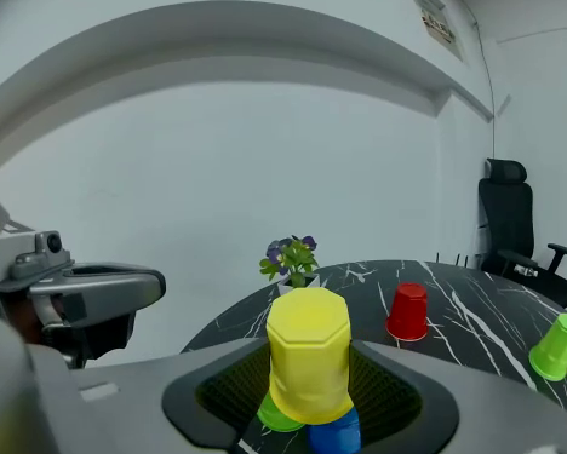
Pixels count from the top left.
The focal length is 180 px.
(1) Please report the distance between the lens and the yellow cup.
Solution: Roughly 86 mm from the viewpoint.
